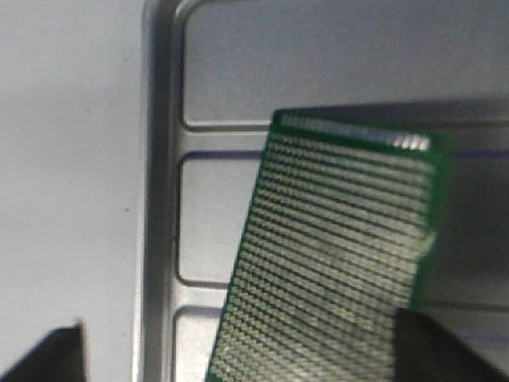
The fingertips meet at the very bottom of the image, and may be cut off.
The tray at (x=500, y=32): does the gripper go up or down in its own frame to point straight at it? up
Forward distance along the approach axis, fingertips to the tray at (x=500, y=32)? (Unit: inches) 2.7
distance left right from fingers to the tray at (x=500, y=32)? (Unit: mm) 64 right
